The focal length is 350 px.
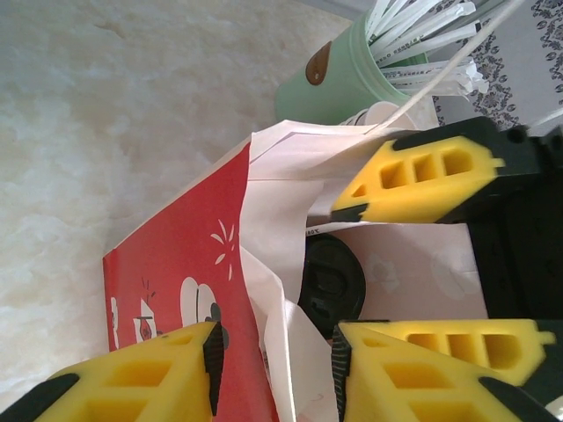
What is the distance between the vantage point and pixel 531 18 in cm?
61.6

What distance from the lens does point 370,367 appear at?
0.068m

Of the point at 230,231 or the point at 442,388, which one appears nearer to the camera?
the point at 442,388

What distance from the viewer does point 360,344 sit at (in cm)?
7.8

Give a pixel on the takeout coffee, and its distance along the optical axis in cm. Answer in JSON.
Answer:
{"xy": [330, 281], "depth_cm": 27.5}

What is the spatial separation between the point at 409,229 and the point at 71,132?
0.309 meters

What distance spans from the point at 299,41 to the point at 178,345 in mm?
517

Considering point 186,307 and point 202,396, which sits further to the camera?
point 186,307

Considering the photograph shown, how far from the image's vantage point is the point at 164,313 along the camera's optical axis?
0.172m

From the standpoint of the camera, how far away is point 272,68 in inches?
18.31

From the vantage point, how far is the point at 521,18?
62.8cm

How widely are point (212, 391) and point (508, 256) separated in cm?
13.8

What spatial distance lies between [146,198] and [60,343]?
5.63 inches

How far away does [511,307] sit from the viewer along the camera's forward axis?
0.149 metres

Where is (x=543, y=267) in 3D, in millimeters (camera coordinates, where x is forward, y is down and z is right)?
(130, 21, 102)

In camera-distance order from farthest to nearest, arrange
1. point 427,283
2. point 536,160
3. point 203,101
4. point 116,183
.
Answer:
point 203,101
point 116,183
point 427,283
point 536,160

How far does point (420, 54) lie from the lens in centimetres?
38.8

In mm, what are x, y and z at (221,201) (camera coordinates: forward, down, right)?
(115, -4, -18)
